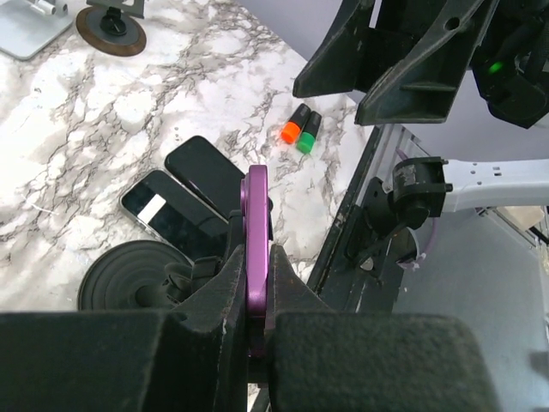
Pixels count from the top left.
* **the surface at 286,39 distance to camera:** 73.0 cm
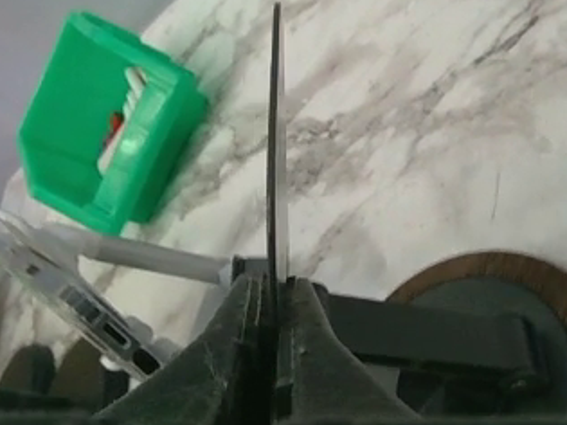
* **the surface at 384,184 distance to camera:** 29.8 cm
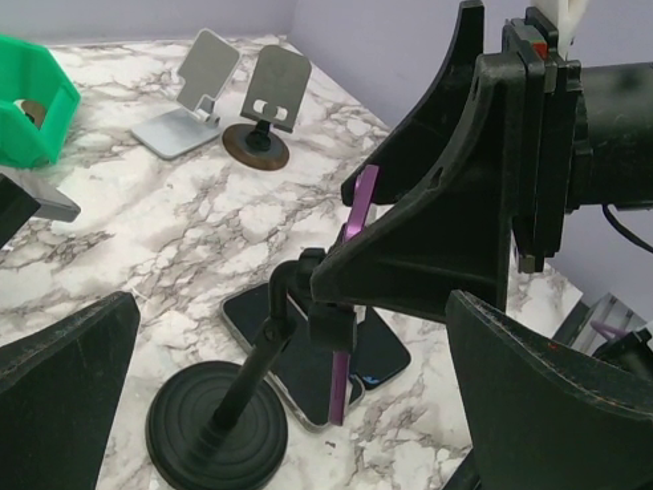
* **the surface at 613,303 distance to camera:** 79.8 cm
